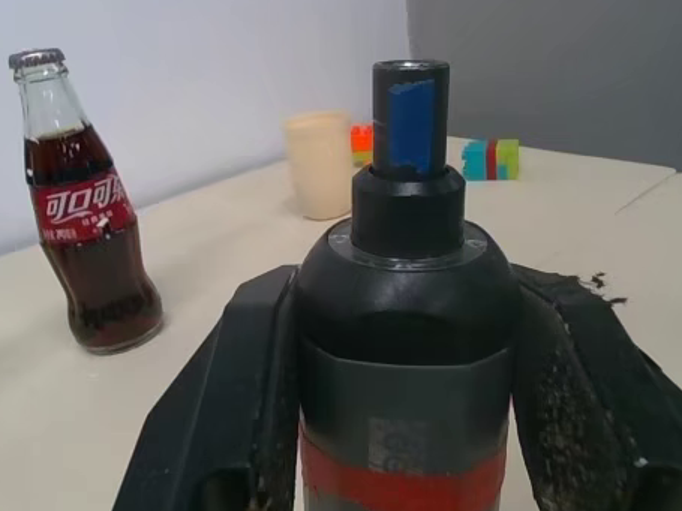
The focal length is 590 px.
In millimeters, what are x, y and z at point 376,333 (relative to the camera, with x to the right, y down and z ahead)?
(5, 10, 79)

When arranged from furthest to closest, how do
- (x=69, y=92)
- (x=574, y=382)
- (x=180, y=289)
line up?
(x=180, y=289), (x=69, y=92), (x=574, y=382)

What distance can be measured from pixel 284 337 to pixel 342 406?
1.4 centimetres

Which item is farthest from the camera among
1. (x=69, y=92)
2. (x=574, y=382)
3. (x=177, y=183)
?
(x=177, y=183)

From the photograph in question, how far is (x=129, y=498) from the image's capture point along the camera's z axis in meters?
0.062

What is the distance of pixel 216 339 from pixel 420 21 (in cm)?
82.7

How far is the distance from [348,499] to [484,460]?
2.1cm

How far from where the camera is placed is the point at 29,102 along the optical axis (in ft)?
1.068

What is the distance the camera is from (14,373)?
1.187 ft

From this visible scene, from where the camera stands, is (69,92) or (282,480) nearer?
(282,480)

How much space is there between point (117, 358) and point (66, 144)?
13.2 cm

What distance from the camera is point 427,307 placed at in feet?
0.256

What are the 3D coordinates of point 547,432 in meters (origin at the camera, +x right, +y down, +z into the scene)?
(0.027, 0.023, 0.078)

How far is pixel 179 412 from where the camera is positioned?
0.067 m

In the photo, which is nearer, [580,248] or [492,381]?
[492,381]

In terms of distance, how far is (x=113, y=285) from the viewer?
1.187 feet

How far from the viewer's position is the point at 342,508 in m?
0.092

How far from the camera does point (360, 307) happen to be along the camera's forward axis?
8.0 cm

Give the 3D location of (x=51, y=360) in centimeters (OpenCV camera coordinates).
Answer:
(-18.0, 6.6, 37.2)

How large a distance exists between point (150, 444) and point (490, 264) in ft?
0.164

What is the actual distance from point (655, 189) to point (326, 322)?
50.2 cm

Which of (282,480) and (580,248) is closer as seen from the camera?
(282,480)

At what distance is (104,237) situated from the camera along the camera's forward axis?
1.137ft
